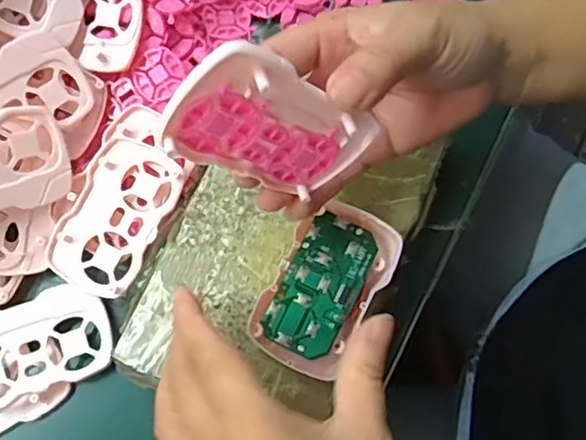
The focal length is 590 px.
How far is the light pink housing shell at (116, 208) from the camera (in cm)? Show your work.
Endpoints: (152, 146), (75, 286)
True span ≈ 9.1 cm
Span in pixels = sqrt((152 - 75)^2 + (286 - 146)^2) = 160 px
Distance = focal length * true span / span in pixels = 590 * 9.1 / 160 = 33.6 cm
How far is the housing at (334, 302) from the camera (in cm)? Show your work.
Endpoints: (366, 212), (283, 365)
True span ≈ 9.2 cm
Span in pixels = sqrt((366 - 283)^2 + (365 - 212)^2) = 174 px
Distance = focal length * true span / span in pixels = 590 * 9.2 / 174 = 31.2 cm
